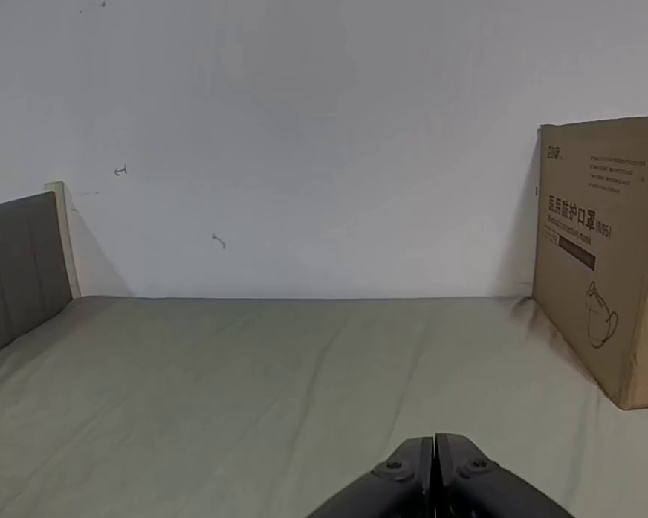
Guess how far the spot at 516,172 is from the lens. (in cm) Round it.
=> Looks like 106cm.
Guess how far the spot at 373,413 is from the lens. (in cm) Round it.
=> Looks like 66cm.
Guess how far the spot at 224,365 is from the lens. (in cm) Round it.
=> Looks like 86cm.
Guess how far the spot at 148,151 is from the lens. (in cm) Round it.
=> Looks like 122cm.
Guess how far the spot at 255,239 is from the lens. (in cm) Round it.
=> Looks like 123cm.
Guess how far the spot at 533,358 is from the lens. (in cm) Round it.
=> Looks like 77cm.
